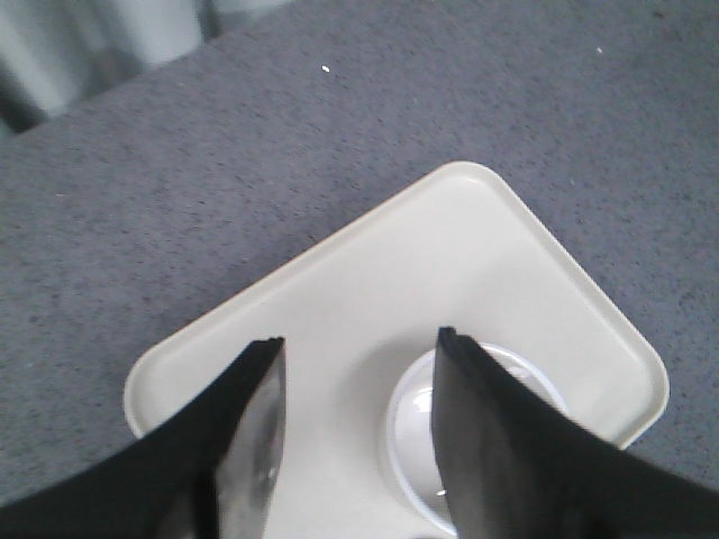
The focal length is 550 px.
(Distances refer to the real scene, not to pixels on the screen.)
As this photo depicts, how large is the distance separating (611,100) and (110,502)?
0.51m

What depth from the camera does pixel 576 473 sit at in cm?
6.7

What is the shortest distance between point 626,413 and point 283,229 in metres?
0.27

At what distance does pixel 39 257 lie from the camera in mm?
381

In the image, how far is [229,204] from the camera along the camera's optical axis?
1.338 feet

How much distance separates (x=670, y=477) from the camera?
0.218 feet

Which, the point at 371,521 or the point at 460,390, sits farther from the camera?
the point at 371,521

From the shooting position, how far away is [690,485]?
0.06 meters

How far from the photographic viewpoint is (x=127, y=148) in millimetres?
419

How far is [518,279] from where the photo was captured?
0.40 meters

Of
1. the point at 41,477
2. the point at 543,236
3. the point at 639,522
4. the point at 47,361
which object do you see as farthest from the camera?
the point at 543,236

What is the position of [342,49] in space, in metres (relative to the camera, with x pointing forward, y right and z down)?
(0.472, -0.016, -0.166)

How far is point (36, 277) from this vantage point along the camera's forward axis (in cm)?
37.6

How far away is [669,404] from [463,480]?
1.131 ft

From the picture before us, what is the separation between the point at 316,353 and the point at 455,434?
10.66 inches

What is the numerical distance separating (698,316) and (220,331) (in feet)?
1.12

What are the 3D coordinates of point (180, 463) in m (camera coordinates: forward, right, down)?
(0.070, -0.023, 0.027)

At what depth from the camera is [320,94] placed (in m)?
0.45

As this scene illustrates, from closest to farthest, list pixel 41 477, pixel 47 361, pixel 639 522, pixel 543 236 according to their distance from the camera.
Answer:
1. pixel 639 522
2. pixel 41 477
3. pixel 47 361
4. pixel 543 236

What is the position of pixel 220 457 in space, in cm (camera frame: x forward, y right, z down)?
(7.3, -1.8, 2.8)

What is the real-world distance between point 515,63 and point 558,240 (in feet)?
0.55

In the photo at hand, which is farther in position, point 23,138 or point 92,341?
point 23,138

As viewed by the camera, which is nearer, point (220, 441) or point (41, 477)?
point (220, 441)
